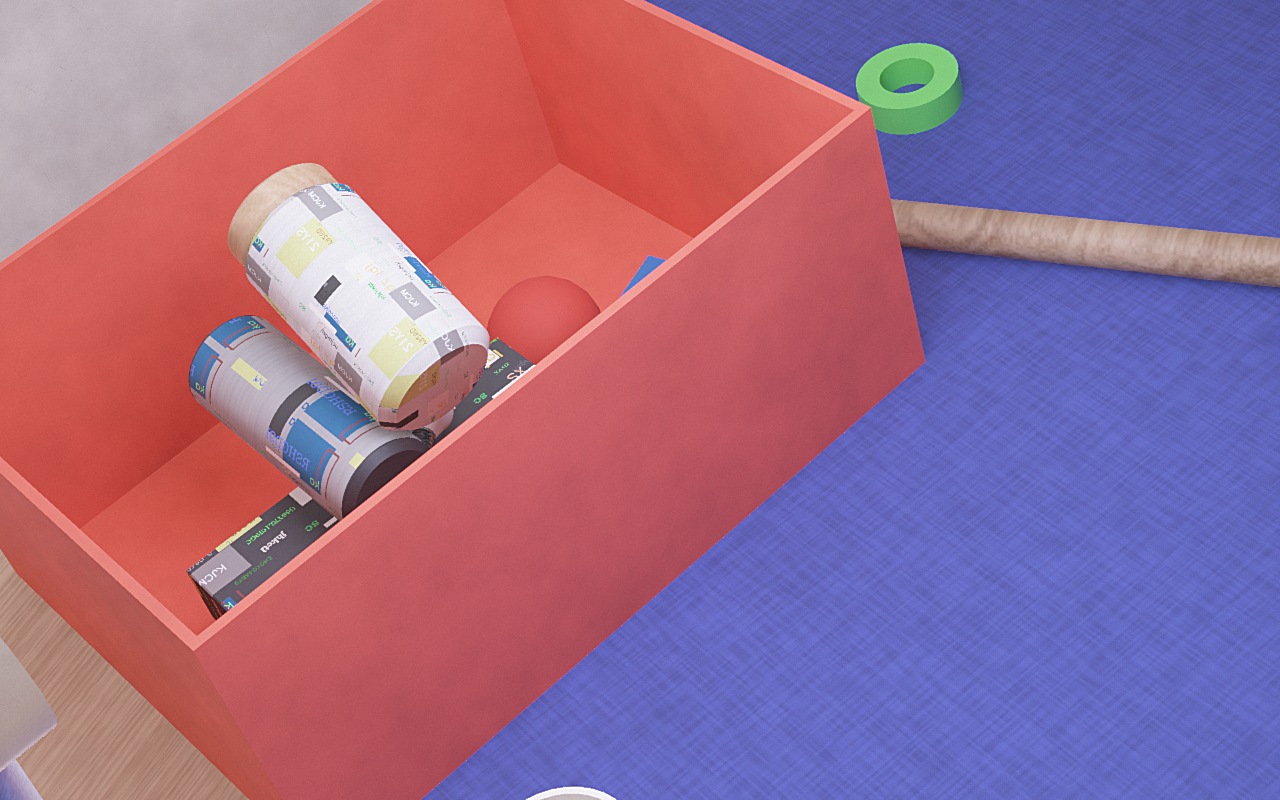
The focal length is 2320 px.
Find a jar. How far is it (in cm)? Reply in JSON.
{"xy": [358, 297], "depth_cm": 105.0}
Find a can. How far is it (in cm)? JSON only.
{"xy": [297, 414], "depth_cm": 109.0}
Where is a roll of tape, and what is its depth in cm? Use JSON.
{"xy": [908, 71], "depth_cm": 135.6}
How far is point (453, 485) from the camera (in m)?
1.005
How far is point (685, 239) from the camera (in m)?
1.309
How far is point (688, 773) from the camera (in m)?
1.055
